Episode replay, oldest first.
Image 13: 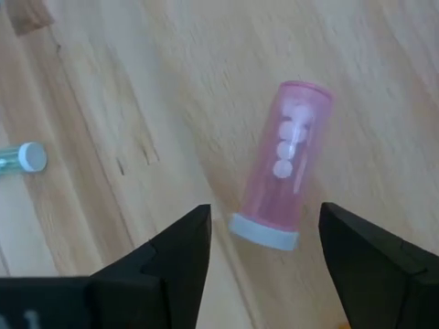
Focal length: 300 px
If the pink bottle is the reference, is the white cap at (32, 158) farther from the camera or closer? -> Farther
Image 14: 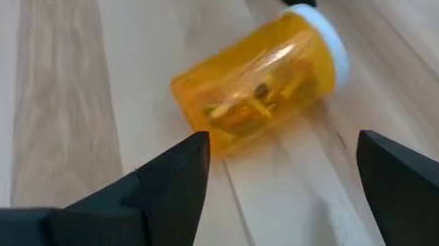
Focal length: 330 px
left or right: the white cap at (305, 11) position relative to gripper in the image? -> Right
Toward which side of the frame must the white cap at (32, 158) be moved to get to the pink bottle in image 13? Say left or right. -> Right
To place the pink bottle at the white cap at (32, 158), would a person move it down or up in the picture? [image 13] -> Up
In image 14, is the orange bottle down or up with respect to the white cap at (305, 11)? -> Down
